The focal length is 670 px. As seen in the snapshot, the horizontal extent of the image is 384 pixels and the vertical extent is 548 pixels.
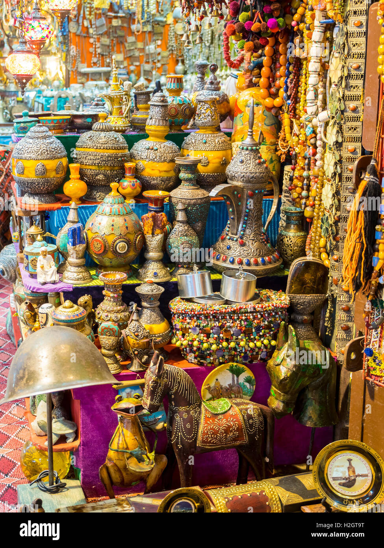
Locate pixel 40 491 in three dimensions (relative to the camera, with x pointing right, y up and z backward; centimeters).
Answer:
(-69, -100, -309)

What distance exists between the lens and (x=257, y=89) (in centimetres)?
432

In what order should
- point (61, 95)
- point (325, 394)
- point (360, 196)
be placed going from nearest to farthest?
point (360, 196), point (325, 394), point (61, 95)

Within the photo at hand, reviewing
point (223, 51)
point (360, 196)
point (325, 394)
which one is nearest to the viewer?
point (360, 196)

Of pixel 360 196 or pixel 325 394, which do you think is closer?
pixel 360 196

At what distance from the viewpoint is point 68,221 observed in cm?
376

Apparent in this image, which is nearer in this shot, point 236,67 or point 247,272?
point 247,272

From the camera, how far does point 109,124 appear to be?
397 centimetres

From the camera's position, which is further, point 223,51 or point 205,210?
point 223,51

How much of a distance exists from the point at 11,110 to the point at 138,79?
187 cm

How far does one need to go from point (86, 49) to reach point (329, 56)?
666 centimetres

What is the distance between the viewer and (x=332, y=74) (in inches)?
139

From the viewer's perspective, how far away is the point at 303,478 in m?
3.24

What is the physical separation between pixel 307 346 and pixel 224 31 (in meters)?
2.43

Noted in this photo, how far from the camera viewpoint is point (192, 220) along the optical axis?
12.6 ft

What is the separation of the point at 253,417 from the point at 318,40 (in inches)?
78.4

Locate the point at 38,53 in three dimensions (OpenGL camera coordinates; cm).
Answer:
(-157, 225, -691)

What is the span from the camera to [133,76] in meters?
9.79

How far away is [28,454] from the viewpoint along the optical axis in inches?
142

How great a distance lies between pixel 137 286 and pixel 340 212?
3.88 feet

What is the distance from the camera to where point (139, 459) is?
10.6 feet

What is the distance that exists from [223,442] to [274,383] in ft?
1.31

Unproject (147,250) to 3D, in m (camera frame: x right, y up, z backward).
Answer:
(-0.25, 0.13, -3.77)
